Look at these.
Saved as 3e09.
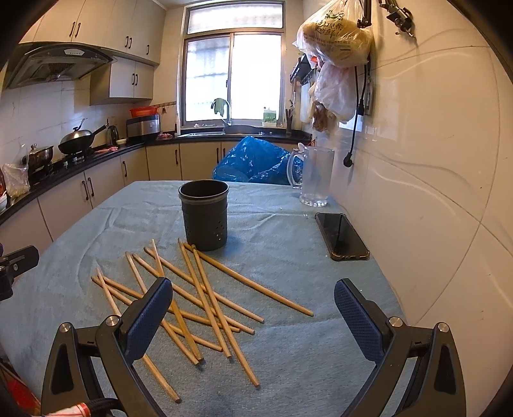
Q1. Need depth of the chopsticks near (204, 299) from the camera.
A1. Approx. 22.0 centimeters

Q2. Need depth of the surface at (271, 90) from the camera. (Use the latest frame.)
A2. Approx. 173.1 centimeters

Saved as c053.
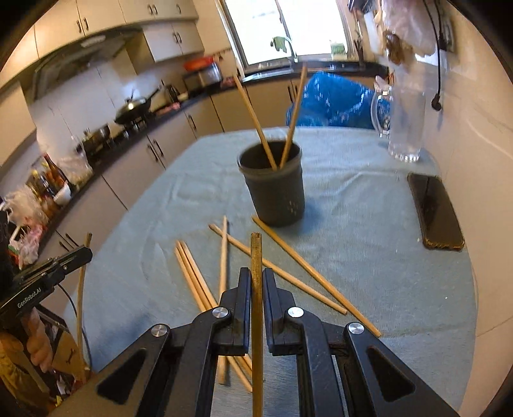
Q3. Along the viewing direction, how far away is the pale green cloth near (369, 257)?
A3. Approx. 20.7 centimeters

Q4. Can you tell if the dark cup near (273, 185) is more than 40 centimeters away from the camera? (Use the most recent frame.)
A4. No

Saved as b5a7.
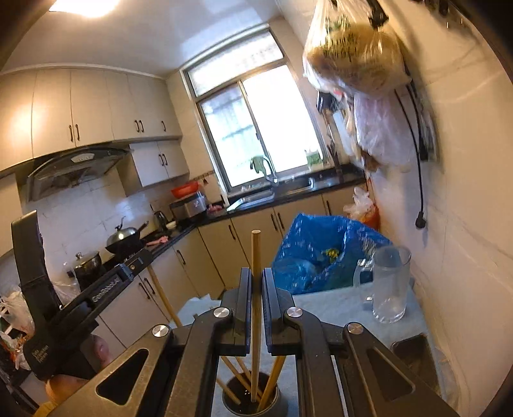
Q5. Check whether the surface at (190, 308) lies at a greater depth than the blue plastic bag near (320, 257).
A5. No

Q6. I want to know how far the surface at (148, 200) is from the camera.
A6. Approx. 185.4 centimeters

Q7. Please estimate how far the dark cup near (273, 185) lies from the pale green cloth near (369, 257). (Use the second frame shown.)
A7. Approx. 14.7 centimeters

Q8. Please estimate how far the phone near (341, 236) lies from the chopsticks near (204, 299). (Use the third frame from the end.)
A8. Approx. 28.1 centimeters

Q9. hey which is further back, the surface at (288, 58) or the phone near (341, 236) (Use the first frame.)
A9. The surface at (288, 58)

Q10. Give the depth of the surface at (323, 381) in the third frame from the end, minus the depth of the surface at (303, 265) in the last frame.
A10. -58.6 centimeters

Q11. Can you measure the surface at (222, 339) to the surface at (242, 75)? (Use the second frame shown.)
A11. Approx. 194.3 centimeters

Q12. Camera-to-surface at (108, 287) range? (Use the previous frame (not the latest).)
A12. Approx. 27.9 centimeters

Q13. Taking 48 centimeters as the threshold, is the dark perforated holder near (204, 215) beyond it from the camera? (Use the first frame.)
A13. No

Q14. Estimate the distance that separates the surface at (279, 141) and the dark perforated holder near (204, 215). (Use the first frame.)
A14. Approx. 130.4 centimeters

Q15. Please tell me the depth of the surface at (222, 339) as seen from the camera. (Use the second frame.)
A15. Approx. 6.5 centimeters

